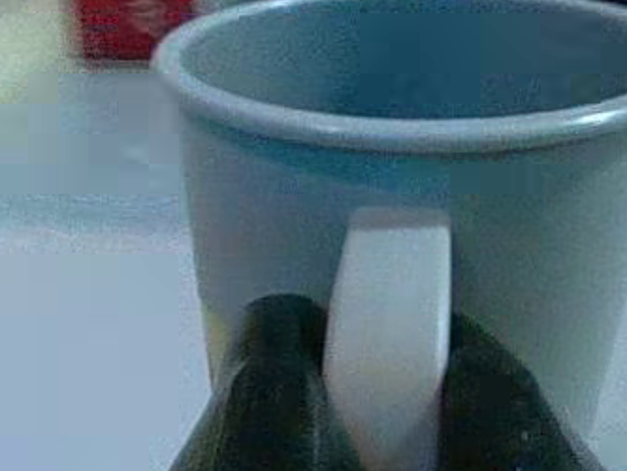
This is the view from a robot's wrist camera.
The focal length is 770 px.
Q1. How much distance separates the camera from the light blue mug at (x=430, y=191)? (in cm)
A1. 9.0 cm.

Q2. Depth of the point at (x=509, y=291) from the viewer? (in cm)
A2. 10.2 cm.

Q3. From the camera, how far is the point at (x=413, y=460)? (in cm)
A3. 7.2 cm.

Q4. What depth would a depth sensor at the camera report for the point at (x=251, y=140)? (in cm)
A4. 9.7 cm.

